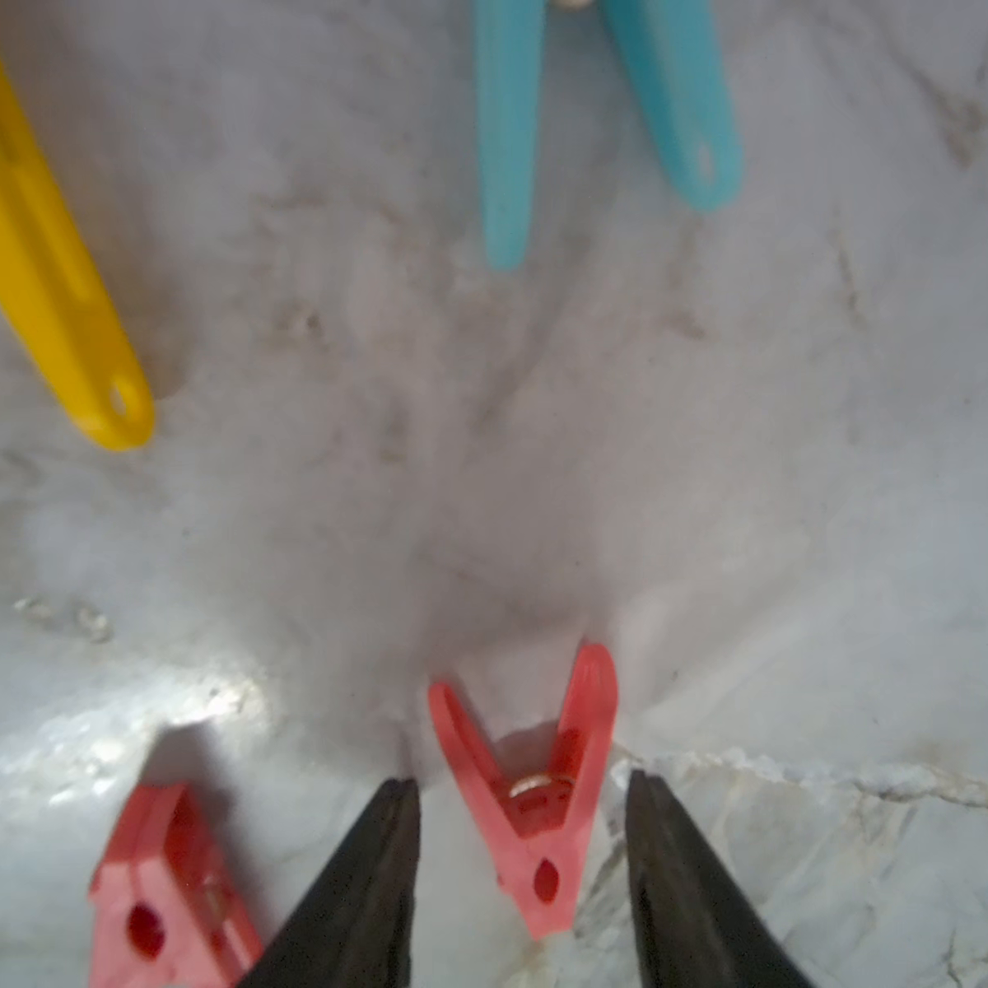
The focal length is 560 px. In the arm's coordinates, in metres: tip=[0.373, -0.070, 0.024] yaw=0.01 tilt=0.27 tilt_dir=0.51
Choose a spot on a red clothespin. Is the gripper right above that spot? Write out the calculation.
Red clothespin: at (530, 821)
Spot straight below the gripper: (529, 804)
Error right in the picture ≈ 0.000 m
Error up in the picture ≈ -0.003 m
Picture right, in the arm's axes = (cos(yaw), sin(yaw)) = (cos(0.01), sin(0.01)) = (1.000, 0.010)
Picture up, in the arm's axes = (-sin(yaw), cos(yaw)) = (-0.010, 1.000)
Move = error right × picture right + error up × picture up = 0.000 × (1.000, 0.010) + (-0.003) × (-0.010, 1.000) = (0.000, -0.003) m
Target = tip + move = (0.373, -0.070) + (0.000, -0.003) = (0.373, -0.073) m
Distance to move = √(0.000² + (-0.003)²) = 0.003 m
Lined up (within 0.02 m)? 0.003 < 0.02, so yes
